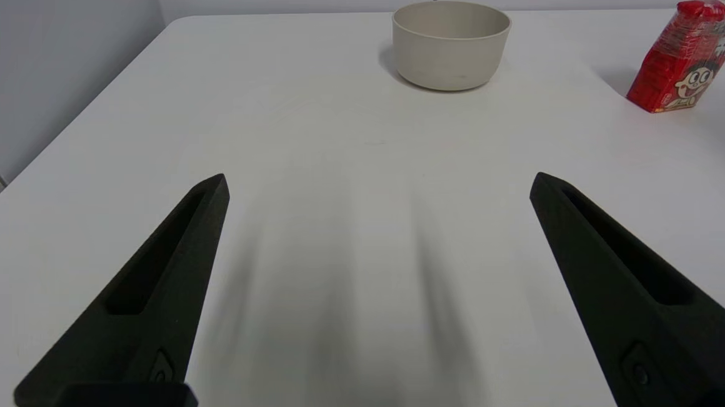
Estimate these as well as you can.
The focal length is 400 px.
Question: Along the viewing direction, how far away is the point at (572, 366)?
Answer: Approximately 7.5 in.

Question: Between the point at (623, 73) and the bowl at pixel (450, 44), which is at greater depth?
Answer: The point at (623, 73).

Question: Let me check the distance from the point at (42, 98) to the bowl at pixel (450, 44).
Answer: Approximately 14.1 in.

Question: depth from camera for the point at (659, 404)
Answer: Approximately 2.9 in.

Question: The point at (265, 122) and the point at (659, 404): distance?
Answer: Approximately 13.2 in.

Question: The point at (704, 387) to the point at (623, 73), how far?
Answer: Approximately 18.1 in.

